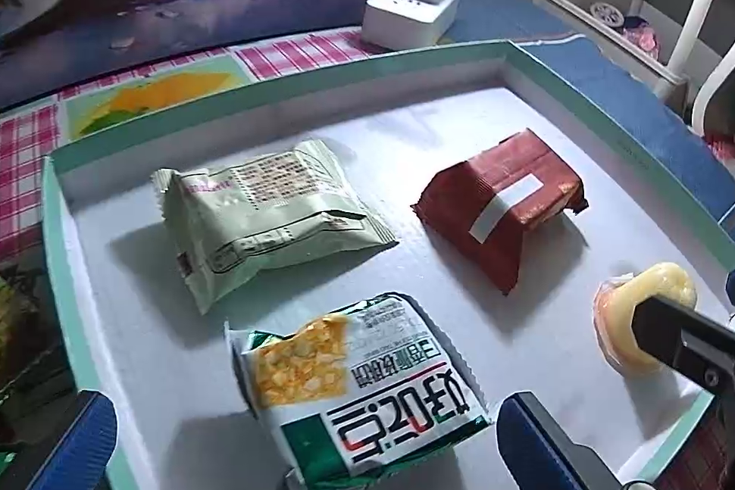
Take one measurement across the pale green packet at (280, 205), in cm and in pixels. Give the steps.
Physical size: about 8.0 cm
Endpoints: (173, 244), (348, 182)
Apparent size = sqrt((348 - 173)^2 + (244 - 182)^2) = 186 px
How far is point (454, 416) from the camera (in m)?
0.125
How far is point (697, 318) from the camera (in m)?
0.099
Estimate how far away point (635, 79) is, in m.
0.337
